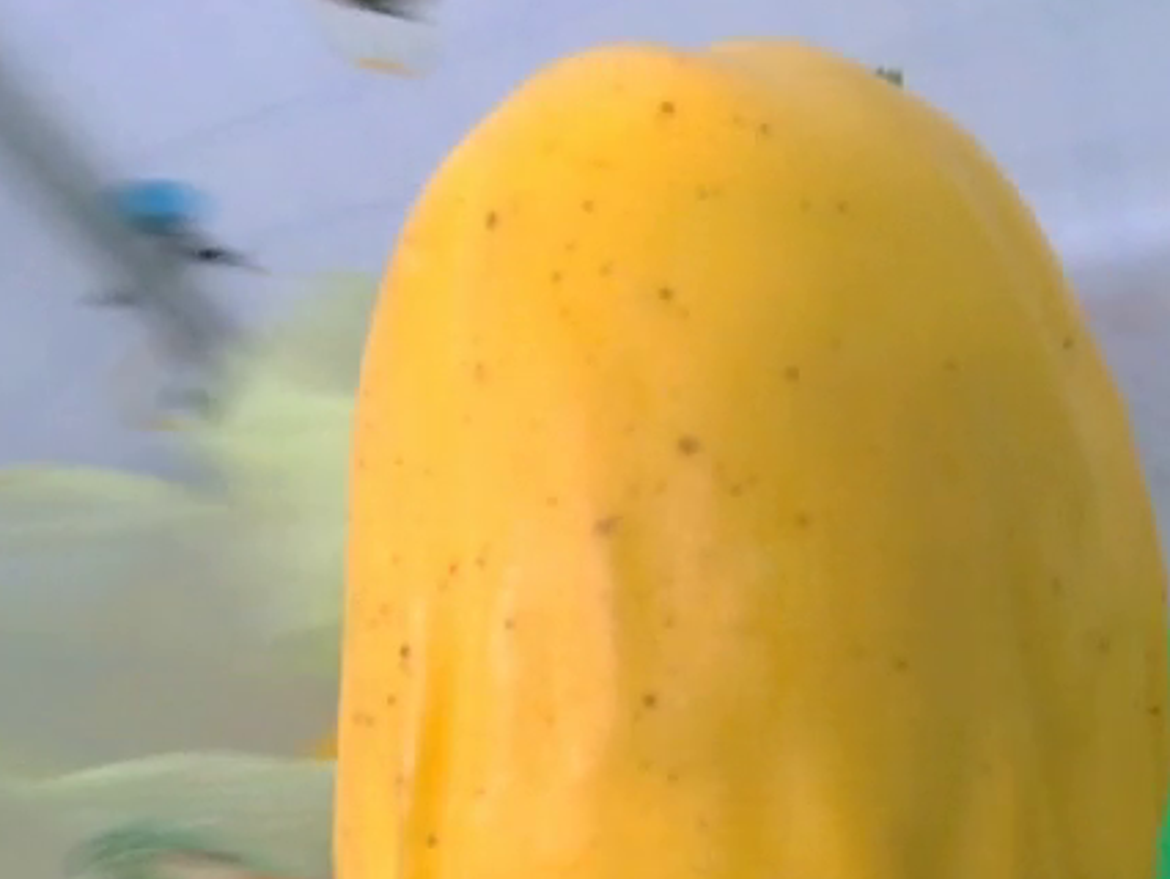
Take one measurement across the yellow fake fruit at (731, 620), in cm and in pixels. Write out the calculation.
True span ≈ 5.7 cm
Endpoints: (347, 620), (1165, 620)
Apparent span = 1165 - 347 = 818 px
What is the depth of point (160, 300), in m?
0.82
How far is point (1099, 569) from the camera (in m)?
0.07
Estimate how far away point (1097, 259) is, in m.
0.56
